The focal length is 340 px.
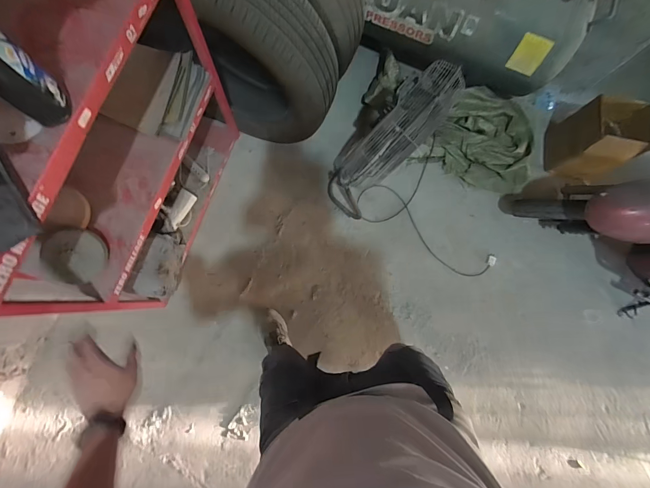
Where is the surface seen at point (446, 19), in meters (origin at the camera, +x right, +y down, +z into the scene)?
(0.396, -0.729, 1.094)

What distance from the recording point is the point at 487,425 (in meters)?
1.343

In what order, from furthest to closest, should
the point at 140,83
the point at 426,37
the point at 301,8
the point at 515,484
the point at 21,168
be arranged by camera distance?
the point at 515,484, the point at 426,37, the point at 140,83, the point at 301,8, the point at 21,168

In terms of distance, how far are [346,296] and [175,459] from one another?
0.852 metres

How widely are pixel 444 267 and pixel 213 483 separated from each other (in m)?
1.190

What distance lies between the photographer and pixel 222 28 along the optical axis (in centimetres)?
83.3

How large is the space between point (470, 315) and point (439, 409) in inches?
39.06

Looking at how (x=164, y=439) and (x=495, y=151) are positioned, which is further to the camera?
(x=495, y=151)

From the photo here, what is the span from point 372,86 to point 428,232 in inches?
26.15

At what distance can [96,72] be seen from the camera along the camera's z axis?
0.631m

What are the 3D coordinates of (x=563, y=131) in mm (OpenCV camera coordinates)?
(943, -445, 1332)

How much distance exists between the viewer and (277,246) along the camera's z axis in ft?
4.532

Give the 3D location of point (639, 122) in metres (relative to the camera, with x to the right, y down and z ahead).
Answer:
(1.085, -0.420, 1.161)

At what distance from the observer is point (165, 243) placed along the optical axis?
115.4 cm

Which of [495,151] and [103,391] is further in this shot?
[495,151]

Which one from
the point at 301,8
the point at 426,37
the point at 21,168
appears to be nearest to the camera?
the point at 21,168

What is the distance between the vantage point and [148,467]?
1.187m

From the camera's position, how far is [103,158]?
0.968 m

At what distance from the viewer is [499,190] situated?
4.754 feet

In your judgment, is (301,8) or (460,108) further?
(460,108)

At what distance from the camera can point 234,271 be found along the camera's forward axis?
1353 mm

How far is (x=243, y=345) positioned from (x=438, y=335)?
777 mm

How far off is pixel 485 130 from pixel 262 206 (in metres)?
0.947
